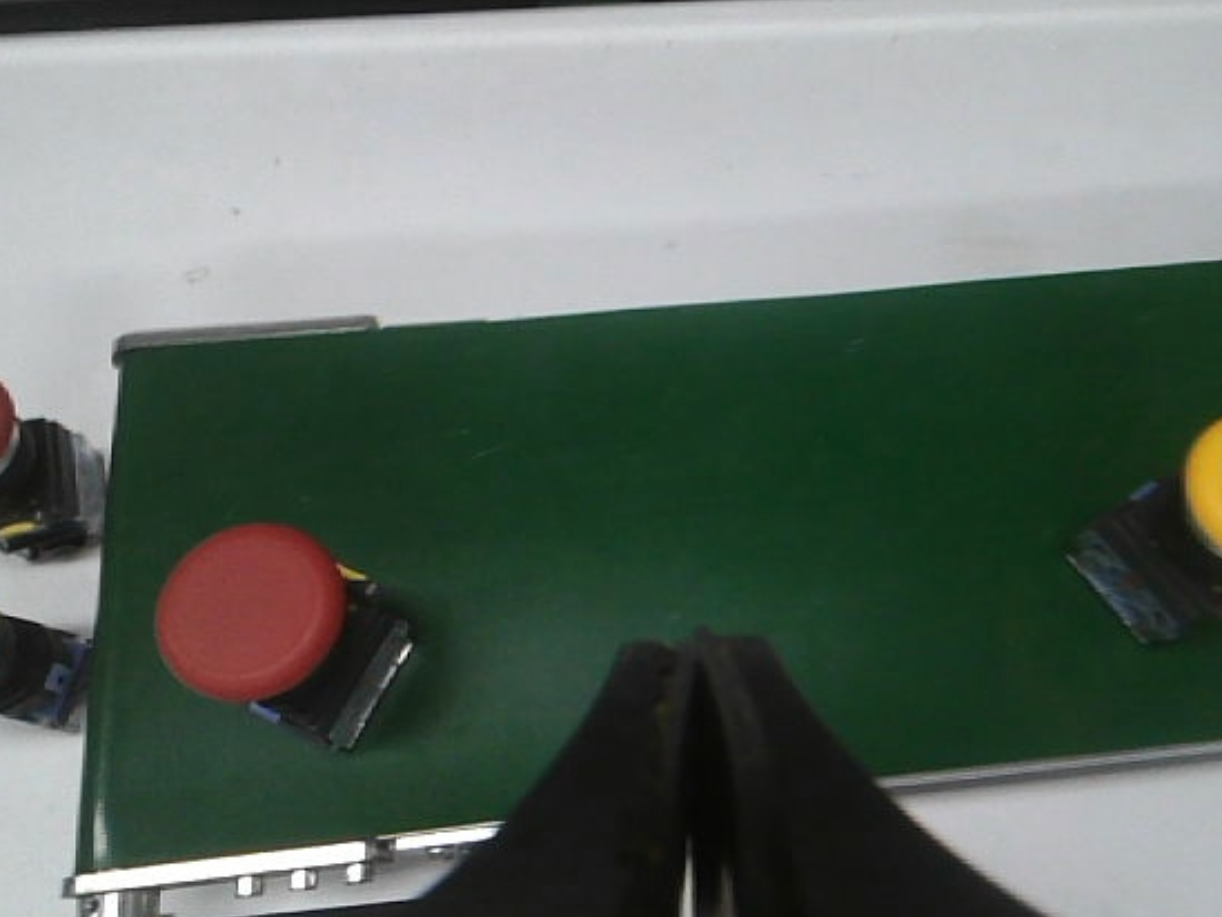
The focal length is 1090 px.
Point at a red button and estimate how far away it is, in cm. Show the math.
Location: (252, 602)
Opposite edges: (191, 552), (310, 672)
Apparent span = sqrt((310 - 191)^2 + (672 - 552)^2) = 169 px
Actual span ≈ 4.0 cm
Distance = focal length * actual span / apparent span = 1090 * 4.0 / 169 = 25.8 cm
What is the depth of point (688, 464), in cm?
32.0
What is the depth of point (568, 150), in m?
0.44
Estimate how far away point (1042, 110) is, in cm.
45.0
